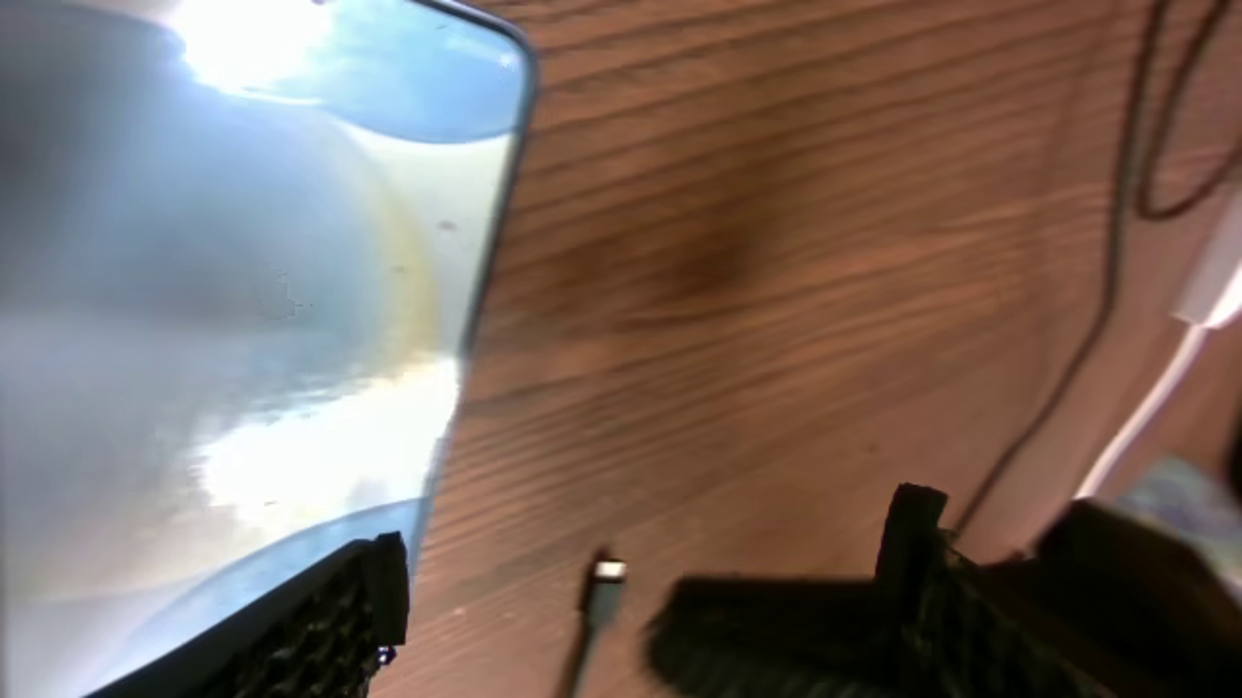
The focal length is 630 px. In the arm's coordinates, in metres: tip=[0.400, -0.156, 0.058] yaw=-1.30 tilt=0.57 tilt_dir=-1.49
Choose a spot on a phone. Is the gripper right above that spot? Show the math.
Phone: pixel (261, 146)
Where the gripper would land: (460, 363)
Error right in the picture: about -0.028 m
Error up in the picture: about 0.052 m
Picture right, in the arm's axes = (cos(yaw), sin(yaw)) = (cos(-1.30), sin(-1.30)) = (0.267, -0.964)
Picture up, in the arm's axes = (-sin(yaw), cos(yaw)) = (0.964, 0.267)
Move = error right * picture right + error up * picture up = -0.028 * (0.267, -0.964) + 0.052 * (0.964, 0.267) = (0.043, 0.041) m
New position = tip + move = (0.400, -0.156) + (0.043, 0.041) = (0.443, -0.115) m
Distance to move = sqrt(0.043^2 + 0.041^2) = 0.059 m
Lined up (within 0.02 m)? 0.059 >= 0.02, so no
